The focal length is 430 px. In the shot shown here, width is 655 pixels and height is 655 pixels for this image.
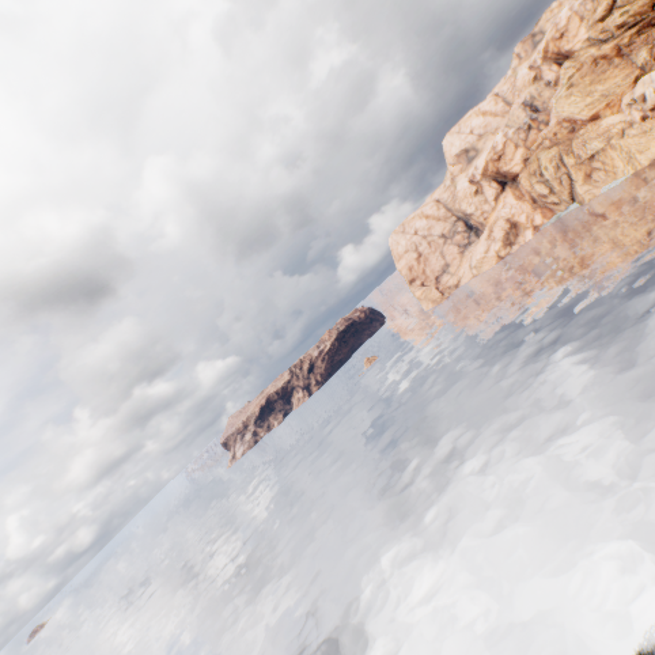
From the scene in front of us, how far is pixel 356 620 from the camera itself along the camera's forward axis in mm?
43848

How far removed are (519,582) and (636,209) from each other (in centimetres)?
7418

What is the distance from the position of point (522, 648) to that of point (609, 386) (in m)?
27.3

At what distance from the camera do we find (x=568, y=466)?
134 feet

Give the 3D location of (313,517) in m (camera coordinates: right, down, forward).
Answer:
(-2.73, 32.81, 74.53)

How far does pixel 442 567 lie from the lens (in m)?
41.6

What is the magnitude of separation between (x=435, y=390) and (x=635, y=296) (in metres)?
33.9

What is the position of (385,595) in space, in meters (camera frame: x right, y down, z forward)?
(5.64, 27.06, 43.92)

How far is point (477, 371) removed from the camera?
74.5 metres

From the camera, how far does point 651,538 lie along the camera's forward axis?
30.0 meters

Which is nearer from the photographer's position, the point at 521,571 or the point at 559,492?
the point at 521,571

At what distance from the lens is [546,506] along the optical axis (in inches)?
1528

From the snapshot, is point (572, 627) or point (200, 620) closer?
point (572, 627)

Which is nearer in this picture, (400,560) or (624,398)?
(624,398)

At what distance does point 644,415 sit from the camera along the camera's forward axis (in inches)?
1561

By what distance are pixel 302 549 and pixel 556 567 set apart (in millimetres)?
43084

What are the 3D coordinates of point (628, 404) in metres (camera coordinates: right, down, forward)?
(27.22, 7.06, 42.23)

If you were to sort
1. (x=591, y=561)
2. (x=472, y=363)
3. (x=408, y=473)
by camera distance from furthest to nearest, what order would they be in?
(x=472, y=363) > (x=408, y=473) > (x=591, y=561)

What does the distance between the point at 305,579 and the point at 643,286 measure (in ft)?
190

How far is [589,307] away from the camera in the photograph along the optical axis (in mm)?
64224

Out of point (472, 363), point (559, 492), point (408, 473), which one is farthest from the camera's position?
point (472, 363)

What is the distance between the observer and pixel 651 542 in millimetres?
29772

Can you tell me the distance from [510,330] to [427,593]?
1997 inches
